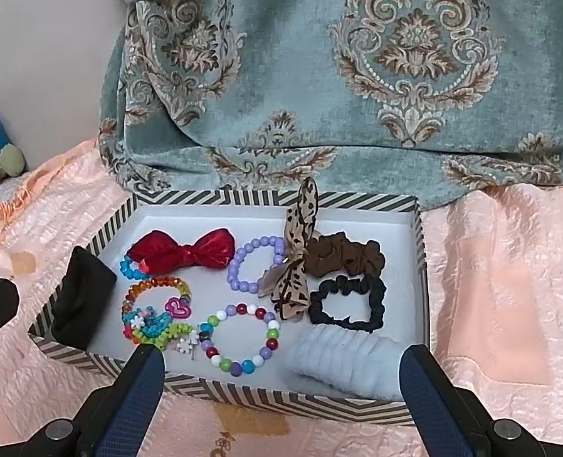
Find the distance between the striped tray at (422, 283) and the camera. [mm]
The striped tray at (422, 283) sits about 297 mm away.
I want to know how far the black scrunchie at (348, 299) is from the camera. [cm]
Its depth is about 32.3 cm.
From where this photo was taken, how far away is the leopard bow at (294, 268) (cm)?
Roughly 33.6 cm from the viewpoint.
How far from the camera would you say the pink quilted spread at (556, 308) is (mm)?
Somewhere near 279 mm.
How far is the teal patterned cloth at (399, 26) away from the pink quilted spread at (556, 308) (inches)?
Estimated: 14.3 in.
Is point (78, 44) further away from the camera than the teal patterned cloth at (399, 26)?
yes
